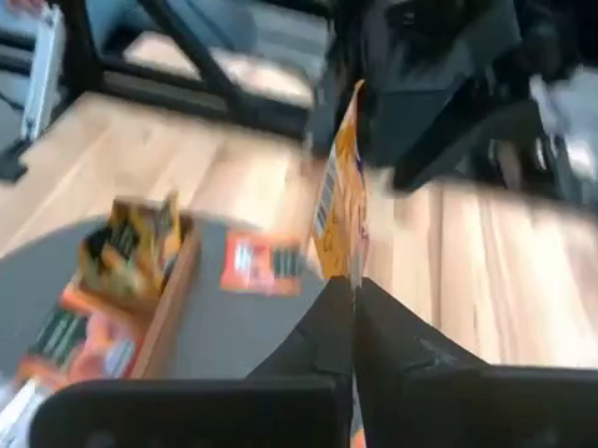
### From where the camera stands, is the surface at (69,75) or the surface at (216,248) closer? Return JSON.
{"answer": "surface at (216,248)"}

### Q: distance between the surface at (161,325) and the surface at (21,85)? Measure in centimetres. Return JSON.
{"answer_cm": 43.3}

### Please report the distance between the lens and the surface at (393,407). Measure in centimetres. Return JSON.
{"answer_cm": 6.6}

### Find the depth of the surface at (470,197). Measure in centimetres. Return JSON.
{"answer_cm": 53.4}

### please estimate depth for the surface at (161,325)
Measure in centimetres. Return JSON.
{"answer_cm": 30.1}

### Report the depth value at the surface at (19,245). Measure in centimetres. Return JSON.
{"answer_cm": 38.1}

